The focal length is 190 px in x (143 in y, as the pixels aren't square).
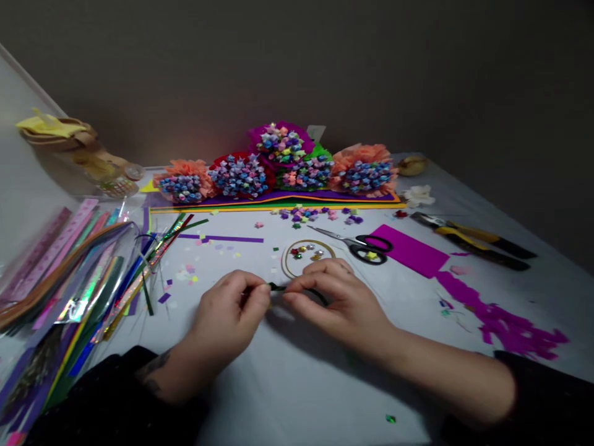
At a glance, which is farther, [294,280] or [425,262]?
[425,262]

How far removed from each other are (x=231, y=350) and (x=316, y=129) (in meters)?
0.524

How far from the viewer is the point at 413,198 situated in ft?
1.393

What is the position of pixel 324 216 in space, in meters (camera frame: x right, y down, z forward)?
(0.044, -0.016, 0.380)

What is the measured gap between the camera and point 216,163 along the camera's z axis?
326 mm

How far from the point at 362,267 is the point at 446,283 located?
111 mm

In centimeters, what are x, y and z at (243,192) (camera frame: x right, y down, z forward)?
(-10.6, -7.9, 36.0)

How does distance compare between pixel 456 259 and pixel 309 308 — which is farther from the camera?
pixel 456 259

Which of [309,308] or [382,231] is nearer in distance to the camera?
[309,308]

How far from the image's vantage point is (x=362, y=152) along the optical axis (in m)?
0.376

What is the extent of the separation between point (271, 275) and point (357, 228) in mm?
187

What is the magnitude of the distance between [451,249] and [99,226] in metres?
0.593

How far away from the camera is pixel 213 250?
11.89 inches

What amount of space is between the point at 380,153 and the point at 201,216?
1.177 feet

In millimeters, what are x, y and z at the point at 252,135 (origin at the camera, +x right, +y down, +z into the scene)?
(-81, -207, 335)

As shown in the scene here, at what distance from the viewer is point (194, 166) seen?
31.6cm

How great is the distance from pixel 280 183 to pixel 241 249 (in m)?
0.187

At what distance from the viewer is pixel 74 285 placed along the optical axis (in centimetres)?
20.3

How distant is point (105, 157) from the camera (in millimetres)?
254

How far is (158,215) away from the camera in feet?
1.082

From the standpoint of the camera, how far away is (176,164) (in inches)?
12.06
